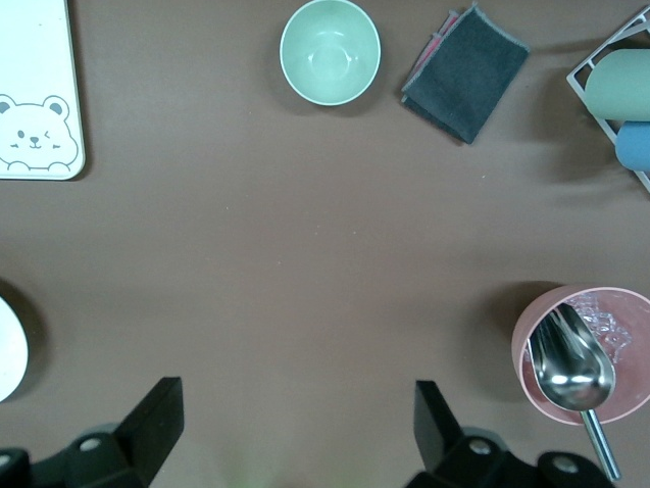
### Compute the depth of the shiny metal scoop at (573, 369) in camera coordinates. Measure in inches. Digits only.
20.5

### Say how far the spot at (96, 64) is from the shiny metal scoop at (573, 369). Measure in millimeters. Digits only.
756

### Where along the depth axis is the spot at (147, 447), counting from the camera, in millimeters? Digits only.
121

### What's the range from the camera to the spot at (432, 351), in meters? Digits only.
0.598

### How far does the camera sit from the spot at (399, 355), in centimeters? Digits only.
60.0

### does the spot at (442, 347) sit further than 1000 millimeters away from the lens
No

